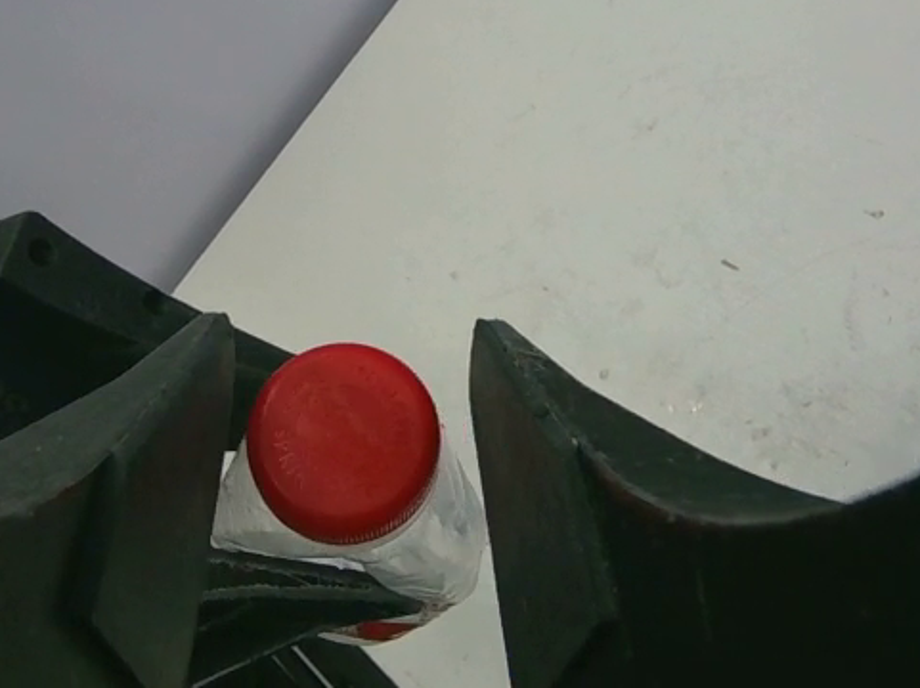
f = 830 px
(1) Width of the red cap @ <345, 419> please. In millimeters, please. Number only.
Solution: 31
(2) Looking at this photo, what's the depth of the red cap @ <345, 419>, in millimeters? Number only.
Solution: 133
